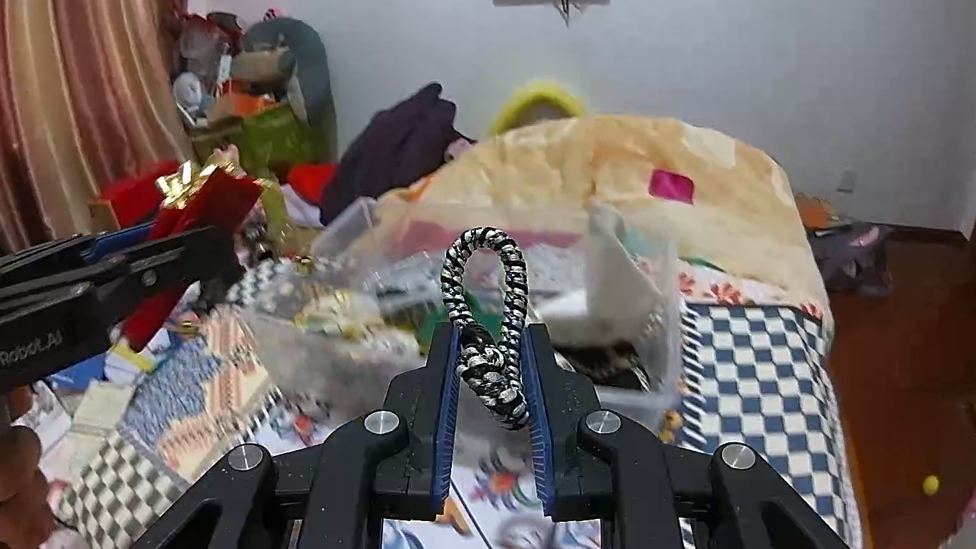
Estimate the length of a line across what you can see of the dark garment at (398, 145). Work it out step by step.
Actual size: about 35.8 cm
Edge pixels: (326, 186), (455, 114)
Size in pixels = sqrt((455 - 326)^2 + (186 - 114)^2) = 148 px
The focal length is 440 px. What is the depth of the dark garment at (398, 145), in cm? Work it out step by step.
Depth = focal length * actual size / size in pixels = 440 * 35.8 / 148 = 106.4 cm
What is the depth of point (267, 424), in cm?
26.6
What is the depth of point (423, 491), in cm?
6.4
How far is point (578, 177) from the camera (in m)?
0.808
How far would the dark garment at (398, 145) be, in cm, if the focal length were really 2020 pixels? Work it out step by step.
Depth = focal length * actual size / size in pixels = 2020 * 35.8 / 148 = 488.6 cm
